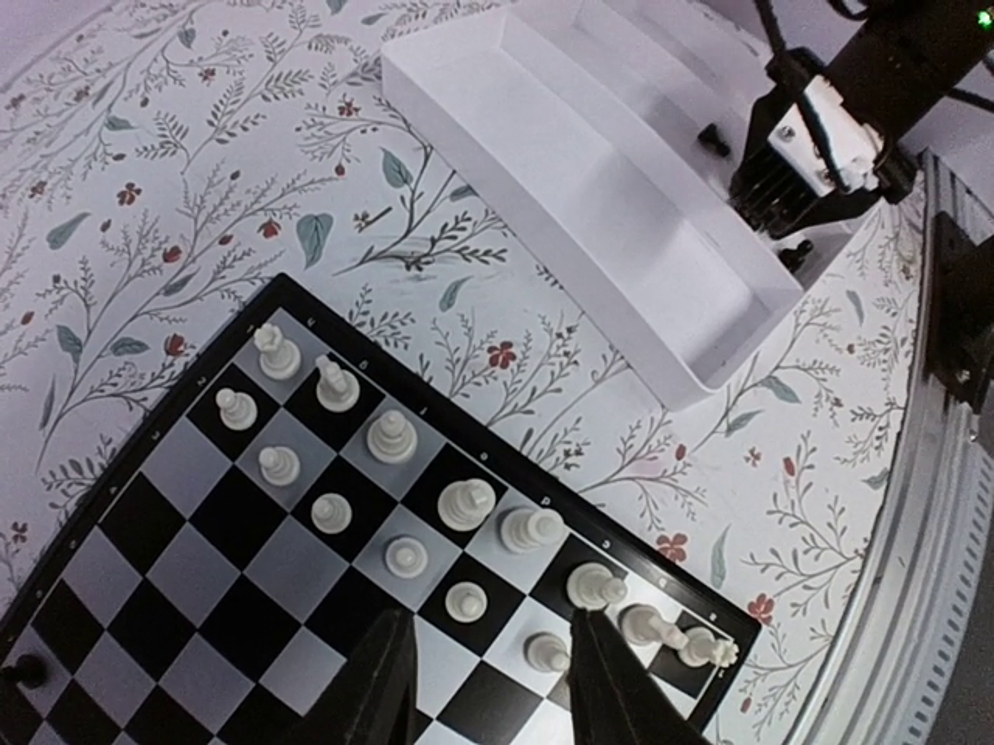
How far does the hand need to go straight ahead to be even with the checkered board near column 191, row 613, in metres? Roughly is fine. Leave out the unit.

0.05

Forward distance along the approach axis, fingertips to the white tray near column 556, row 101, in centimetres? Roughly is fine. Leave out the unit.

30

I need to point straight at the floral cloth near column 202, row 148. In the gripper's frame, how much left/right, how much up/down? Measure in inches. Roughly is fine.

7 left / 4 up

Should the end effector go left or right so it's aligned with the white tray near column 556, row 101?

right

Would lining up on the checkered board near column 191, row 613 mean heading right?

No

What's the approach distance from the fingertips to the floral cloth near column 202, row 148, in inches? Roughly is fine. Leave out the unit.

9

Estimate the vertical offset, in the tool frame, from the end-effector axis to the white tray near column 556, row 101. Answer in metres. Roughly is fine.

0.11 up

